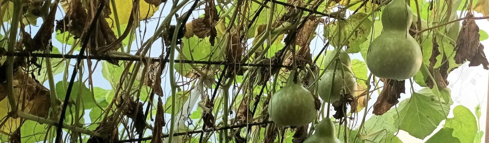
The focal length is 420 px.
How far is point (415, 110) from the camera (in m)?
1.205
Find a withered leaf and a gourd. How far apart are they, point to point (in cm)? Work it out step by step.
Withered leaf: pixel (388, 96), depth: about 100.8 cm
Gourd: pixel (292, 104), depth: about 84.7 cm
Difference in the image plane: about 24.8 cm
Depth difference = 100.8 - 84.7 = 16.1 cm
Total distance = sqrt(difference in the image plane^2 + depth difference^2) = sqrt(24.8^2 + 16.1^2) = 29.6 cm
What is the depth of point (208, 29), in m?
0.843
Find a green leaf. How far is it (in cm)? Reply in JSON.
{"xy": [422, 113], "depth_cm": 121.0}
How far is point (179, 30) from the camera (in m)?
0.769
